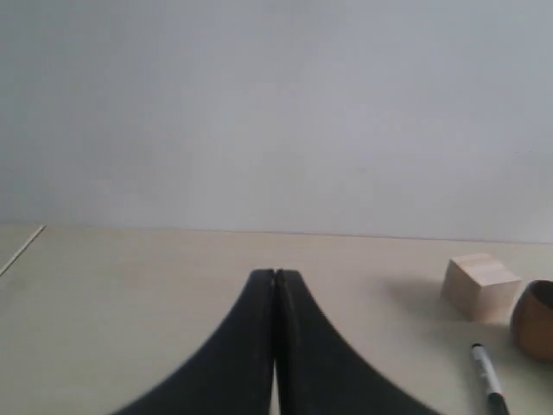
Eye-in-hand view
The camera sees point (141, 277) at a depth of 59.7 cm.
Along the camera's viewing axis, point (206, 270) is 61.8 cm out.
Between point (192, 206) and point (417, 356), the one lying at greater depth is point (192, 206).
Point (141, 277) and point (355, 100) sit about 39.3 cm from each other.
From the viewpoint of this photo, point (355, 100) is 61.0 cm away.
The vector from point (97, 156) to point (417, 356) has a length of 52.0 cm.
The estimated distance from point (192, 206) to point (206, 270) is 12.2 cm.
The distance from the camera to point (97, 156) is 64.9 cm.
